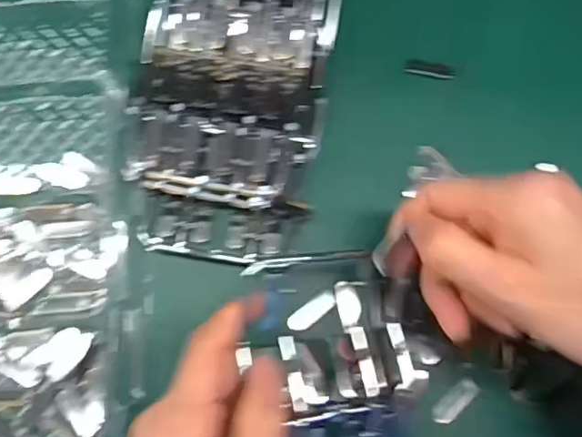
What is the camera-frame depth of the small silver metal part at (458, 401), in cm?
28.8
